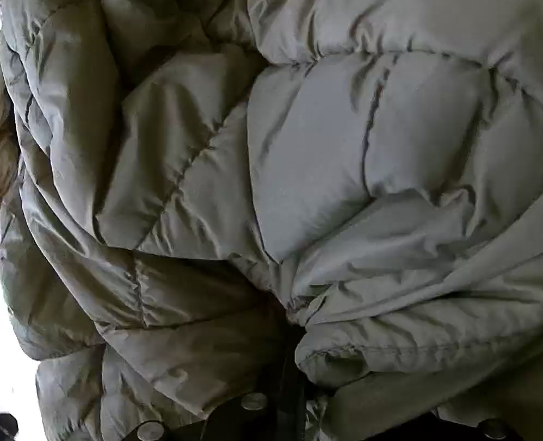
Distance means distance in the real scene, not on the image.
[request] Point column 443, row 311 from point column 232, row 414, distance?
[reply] 2.0 in
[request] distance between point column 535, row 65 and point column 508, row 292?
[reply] 1.8 in
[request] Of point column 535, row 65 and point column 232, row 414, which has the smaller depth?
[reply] point column 535, row 65
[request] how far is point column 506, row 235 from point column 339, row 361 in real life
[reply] 1.8 in
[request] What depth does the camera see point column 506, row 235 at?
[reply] 2.0 in
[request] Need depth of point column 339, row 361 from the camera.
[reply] 2.8 in
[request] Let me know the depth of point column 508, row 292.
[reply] 2.1 in
